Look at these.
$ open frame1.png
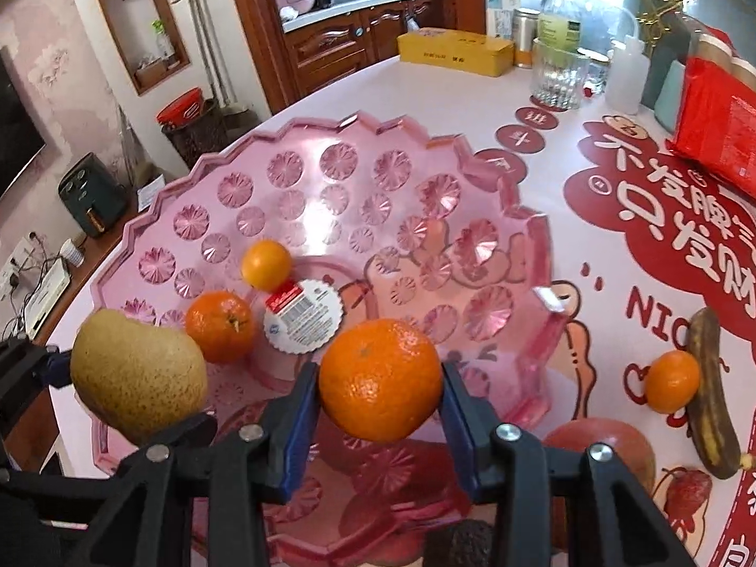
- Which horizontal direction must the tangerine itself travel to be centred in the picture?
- Right
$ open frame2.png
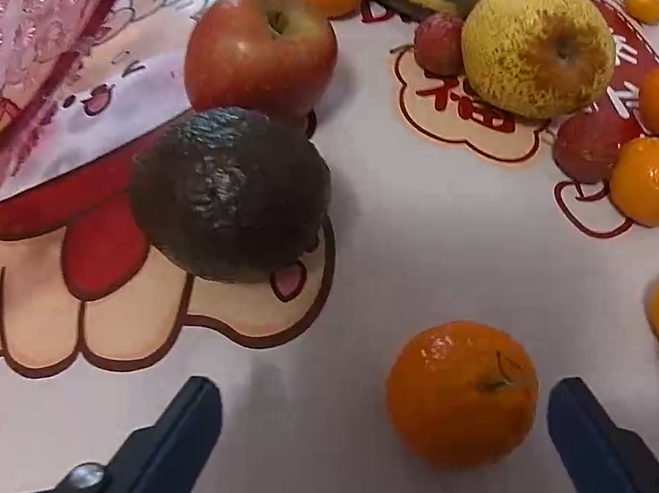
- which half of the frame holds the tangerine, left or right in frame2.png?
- Right
